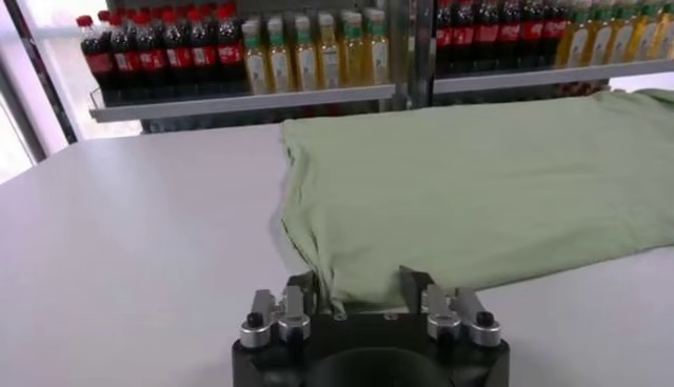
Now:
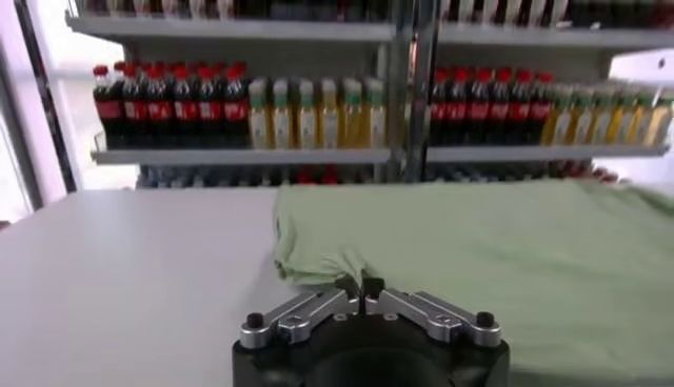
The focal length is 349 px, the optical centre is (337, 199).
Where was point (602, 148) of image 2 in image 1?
[622, 66]
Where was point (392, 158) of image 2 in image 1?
[397, 93]
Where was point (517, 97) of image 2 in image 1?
[530, 14]
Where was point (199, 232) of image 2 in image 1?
[207, 171]
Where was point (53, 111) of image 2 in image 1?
[44, 72]
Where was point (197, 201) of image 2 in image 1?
[203, 142]
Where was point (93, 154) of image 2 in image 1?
[91, 112]
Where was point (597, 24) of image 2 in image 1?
out of view
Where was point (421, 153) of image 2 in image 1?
[427, 85]
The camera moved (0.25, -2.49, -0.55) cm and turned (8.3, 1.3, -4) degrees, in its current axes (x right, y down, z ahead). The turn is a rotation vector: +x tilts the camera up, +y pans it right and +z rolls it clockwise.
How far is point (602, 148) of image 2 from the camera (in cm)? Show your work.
Match in image 1: (622, 66)
Lens distortion: small
Corrected for the turn = (622, 66) rotated by (-8.3, -1.3, 4) degrees = (605, 141)
Parallax in y = 141 - 148 = -7 px, too small to triangulate
Estimated depth ≈ 118.0 cm
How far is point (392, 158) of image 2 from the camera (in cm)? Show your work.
Match in image 1: (397, 93)
Lens distortion: small
Corrected for the turn = (397, 93) rotated by (-8.3, -1.3, 4) degrees = (392, 150)
Parallax in y = 150 - 158 = -8 px, too small to triangulate
Estimated depth ≈ 110.9 cm
